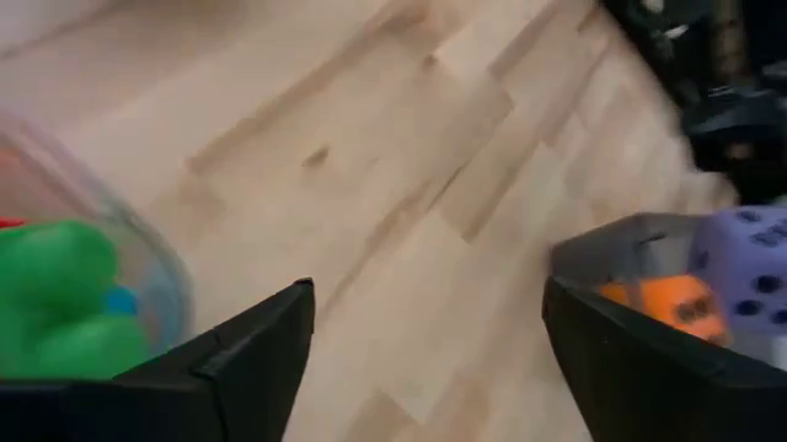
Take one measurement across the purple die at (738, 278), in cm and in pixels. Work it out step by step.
Actual size ~ 9.8 cm
Edge pixels: (738, 208), (738, 329)
Size in the image = 329 - 208 = 121 px
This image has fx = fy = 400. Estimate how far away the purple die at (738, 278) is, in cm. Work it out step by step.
Distance from the camera = focal length * actual size / size in the image = 400 * 9.8 / 121 = 32.4 cm
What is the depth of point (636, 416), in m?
0.07
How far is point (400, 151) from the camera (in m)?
0.30
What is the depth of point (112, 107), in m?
0.21
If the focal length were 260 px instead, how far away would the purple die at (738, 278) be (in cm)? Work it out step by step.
Distance from the camera = focal length * actual size / size in the image = 260 * 9.8 / 121 = 21.1 cm
